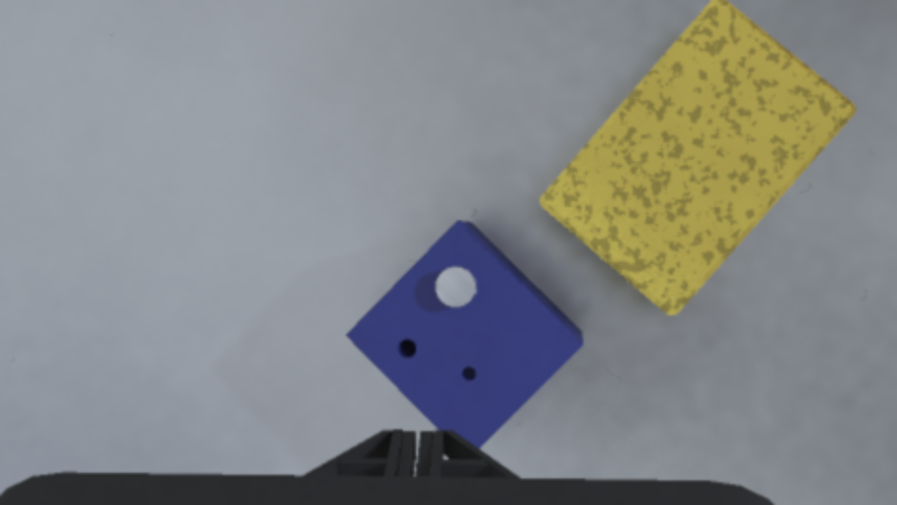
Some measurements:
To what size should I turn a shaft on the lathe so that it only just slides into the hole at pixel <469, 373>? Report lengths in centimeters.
0.5 cm
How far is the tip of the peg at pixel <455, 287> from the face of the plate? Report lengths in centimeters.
0.6 cm
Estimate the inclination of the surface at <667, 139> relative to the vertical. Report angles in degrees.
90 degrees
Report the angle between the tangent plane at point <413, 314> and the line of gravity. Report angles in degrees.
90 degrees
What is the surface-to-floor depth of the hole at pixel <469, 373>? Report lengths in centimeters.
0.7 cm
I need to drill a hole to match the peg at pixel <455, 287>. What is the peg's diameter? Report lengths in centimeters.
1.4 cm
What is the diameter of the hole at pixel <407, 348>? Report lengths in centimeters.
0.7 cm
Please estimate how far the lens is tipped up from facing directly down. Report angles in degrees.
7 degrees
